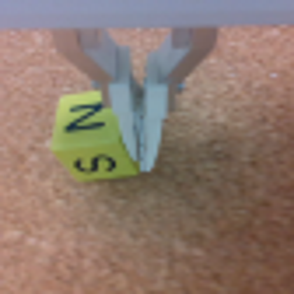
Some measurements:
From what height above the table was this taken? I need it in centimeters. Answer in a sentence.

The camera is at 16.6 centimetres.

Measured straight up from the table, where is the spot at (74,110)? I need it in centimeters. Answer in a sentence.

It's 3.8 centimetres up.

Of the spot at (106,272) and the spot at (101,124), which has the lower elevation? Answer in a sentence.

The spot at (106,272) is lower.

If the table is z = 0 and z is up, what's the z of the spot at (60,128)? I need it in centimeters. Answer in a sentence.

Its height is 3.8 centimetres.

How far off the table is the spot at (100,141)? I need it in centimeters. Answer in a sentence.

Its height is 3.8 centimetres.

